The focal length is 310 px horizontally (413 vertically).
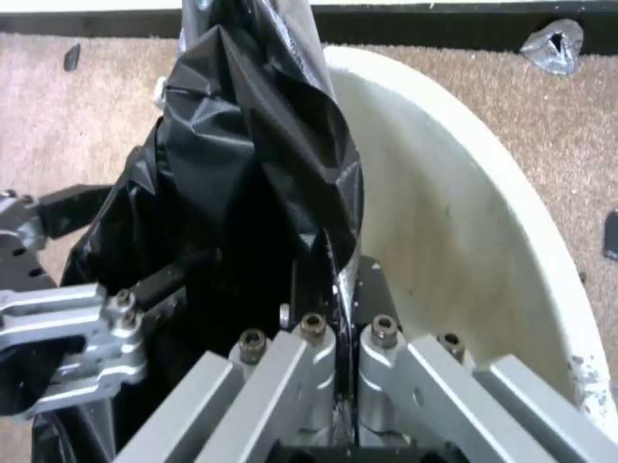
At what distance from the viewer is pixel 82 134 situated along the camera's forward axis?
27.45 inches

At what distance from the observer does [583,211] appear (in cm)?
34.1

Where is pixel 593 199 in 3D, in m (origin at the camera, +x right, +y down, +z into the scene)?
(0.315, -0.027, 0.340)

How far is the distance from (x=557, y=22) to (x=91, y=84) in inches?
34.61

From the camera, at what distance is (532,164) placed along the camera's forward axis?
1.213ft

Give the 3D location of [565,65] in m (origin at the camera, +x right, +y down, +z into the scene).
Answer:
(0.312, -0.152, 0.375)

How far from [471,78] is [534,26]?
77mm

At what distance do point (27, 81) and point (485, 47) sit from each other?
3.502ft

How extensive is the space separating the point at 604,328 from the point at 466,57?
0.963 ft

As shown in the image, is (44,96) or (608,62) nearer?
(608,62)

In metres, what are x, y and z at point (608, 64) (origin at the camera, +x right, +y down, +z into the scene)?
(0.353, -0.148, 0.363)

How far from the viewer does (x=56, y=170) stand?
2.301 feet

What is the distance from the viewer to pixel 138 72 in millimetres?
677

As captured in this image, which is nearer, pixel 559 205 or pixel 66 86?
pixel 559 205

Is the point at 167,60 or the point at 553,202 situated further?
the point at 167,60

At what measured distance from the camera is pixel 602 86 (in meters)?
0.361

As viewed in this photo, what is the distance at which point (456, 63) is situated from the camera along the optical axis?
1.431 ft

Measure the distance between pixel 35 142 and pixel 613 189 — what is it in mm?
1085

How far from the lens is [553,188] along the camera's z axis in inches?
13.99

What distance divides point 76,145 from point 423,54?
731 millimetres

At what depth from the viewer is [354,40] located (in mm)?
507
